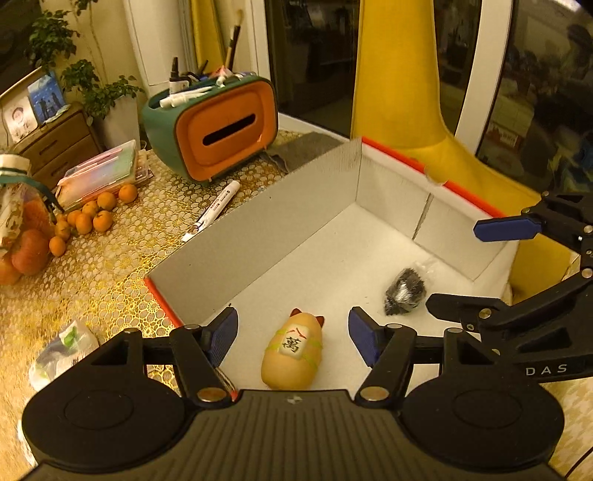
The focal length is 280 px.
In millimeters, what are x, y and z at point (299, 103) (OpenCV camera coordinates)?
(40, -926, 1624)

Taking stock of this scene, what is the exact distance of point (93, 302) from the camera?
30.0 cm

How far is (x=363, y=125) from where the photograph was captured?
0.48 metres

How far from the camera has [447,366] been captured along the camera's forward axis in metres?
0.07

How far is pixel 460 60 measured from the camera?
35.01 inches

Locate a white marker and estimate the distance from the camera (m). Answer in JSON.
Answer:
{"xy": [211, 211], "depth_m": 0.376}

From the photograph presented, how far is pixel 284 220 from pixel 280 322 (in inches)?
4.18

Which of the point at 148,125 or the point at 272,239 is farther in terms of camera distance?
the point at 148,125

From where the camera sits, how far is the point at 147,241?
0.36 m

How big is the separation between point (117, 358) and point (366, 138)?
31.5 centimetres

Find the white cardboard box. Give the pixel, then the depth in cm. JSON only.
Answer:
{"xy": [259, 229], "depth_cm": 26.9}

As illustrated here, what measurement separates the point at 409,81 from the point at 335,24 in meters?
1.68

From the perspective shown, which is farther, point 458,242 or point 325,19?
point 325,19

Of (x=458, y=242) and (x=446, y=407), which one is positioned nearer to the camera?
(x=446, y=407)

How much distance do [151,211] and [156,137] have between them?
119mm

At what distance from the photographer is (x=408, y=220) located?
326 mm

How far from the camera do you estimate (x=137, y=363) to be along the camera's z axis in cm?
6.8

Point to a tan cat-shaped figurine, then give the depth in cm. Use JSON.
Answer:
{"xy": [293, 352], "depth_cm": 21.1}

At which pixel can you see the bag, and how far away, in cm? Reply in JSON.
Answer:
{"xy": [406, 291], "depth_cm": 25.7}

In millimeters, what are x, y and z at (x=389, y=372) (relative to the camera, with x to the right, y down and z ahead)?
(27, 35, 68)

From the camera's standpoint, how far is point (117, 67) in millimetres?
1115

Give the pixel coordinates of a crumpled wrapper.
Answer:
[63, 352]

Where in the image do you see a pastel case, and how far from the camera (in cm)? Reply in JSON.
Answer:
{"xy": [100, 172], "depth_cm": 40.9}
